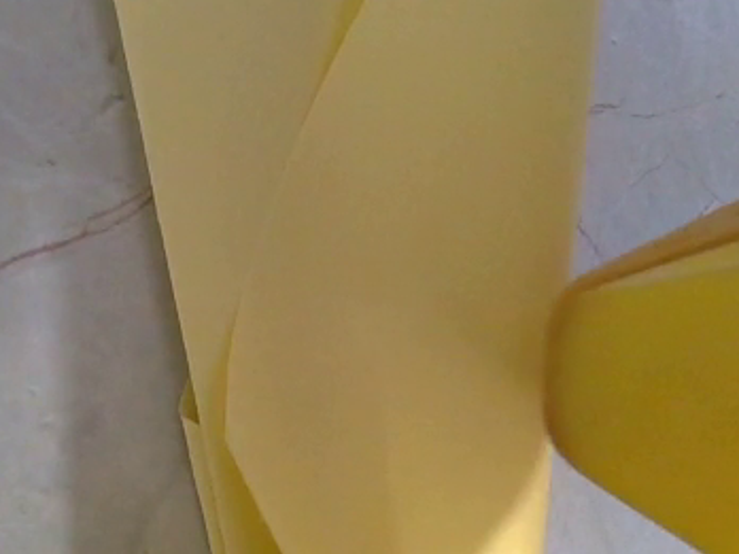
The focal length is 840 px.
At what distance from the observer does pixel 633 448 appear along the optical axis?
69mm

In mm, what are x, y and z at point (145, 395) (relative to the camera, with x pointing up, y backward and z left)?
(-11, -74, 20)

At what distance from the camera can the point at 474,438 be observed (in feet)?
0.329

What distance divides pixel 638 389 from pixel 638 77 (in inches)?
3.00

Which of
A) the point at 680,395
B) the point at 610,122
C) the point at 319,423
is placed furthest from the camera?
the point at 610,122

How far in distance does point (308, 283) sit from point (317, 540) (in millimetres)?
27

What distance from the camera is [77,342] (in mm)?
69

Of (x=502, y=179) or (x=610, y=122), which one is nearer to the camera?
(x=502, y=179)

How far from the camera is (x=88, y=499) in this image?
0.070 meters

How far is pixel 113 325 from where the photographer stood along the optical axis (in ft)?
0.234

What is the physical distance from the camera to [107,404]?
0.071 m

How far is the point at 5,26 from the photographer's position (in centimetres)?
6.4

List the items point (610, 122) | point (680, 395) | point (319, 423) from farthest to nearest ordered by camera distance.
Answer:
point (610, 122) > point (319, 423) > point (680, 395)

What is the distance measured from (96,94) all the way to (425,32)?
39 mm

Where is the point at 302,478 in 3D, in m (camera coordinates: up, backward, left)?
(-0.021, -0.084, 0.007)

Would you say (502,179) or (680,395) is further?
(502,179)

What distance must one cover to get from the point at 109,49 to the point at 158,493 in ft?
0.129

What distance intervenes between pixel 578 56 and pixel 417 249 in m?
0.041

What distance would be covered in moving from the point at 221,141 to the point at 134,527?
0.119 feet

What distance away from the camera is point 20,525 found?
6.6 centimetres

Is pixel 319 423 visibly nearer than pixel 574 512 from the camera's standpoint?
Yes

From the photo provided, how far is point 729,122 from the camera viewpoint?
15.4cm

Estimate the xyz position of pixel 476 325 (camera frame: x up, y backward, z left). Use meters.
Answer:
(-0.006, -0.099, -0.013)
